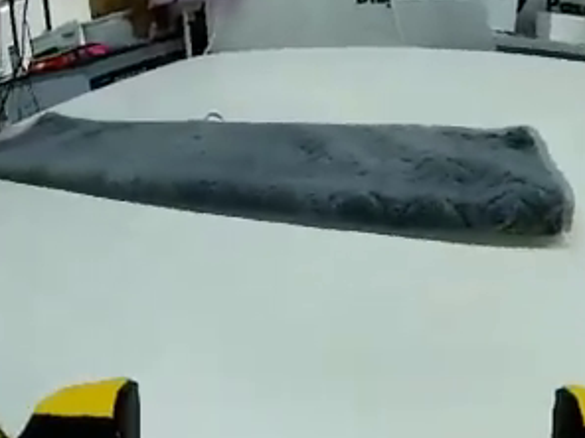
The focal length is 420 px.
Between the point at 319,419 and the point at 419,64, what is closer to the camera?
the point at 319,419

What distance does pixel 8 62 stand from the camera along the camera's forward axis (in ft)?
8.18

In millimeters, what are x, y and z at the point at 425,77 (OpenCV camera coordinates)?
(233, -251, 684)

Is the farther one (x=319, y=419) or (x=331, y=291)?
(x=331, y=291)

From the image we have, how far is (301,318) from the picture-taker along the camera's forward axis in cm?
20.4

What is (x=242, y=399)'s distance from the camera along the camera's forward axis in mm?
163

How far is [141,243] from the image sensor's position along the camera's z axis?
285mm

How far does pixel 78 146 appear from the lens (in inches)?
17.63

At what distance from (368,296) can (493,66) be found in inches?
30.16

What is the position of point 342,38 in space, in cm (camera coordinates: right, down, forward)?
(32.8, -125.7, 270.1)

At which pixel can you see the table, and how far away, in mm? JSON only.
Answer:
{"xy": [504, 336], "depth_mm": 170}

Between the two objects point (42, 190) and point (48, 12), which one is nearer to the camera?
point (42, 190)

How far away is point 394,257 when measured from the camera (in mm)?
239

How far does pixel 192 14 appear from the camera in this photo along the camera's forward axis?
2.55m

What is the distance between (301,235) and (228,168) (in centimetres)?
9.5

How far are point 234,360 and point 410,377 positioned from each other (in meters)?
0.08

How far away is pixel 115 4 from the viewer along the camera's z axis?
2.59 meters

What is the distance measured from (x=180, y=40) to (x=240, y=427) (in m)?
2.98
